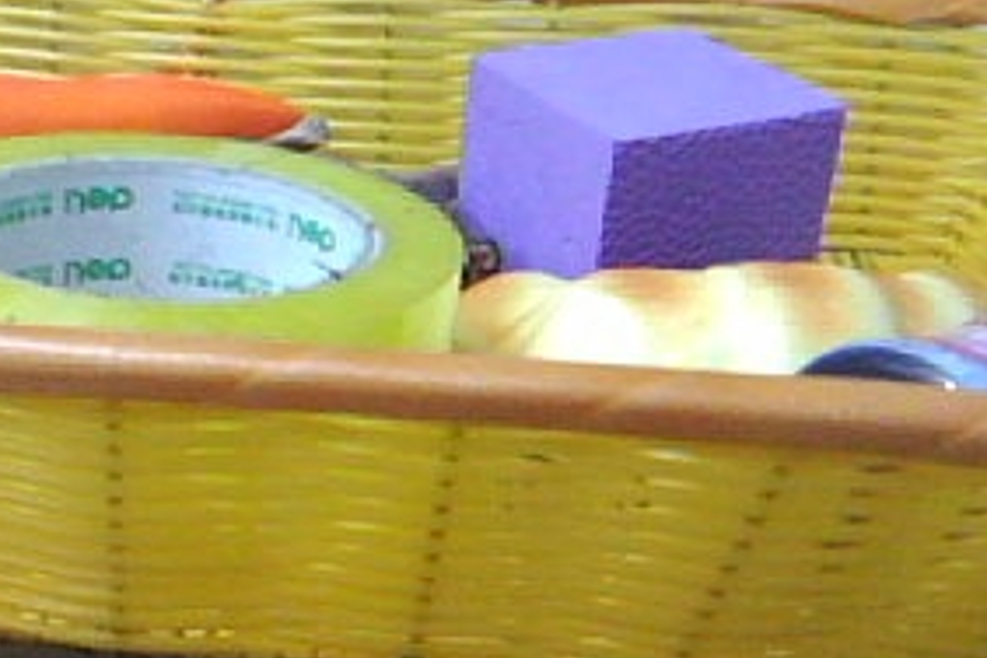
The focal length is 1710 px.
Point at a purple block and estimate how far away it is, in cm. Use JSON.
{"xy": [649, 145], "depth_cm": 35.8}
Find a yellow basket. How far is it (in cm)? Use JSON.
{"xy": [859, 547], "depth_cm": 23.4}
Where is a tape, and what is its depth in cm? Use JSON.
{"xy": [96, 232], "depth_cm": 34.5}
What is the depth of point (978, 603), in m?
0.242
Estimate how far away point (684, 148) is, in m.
0.363
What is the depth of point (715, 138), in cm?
36.5
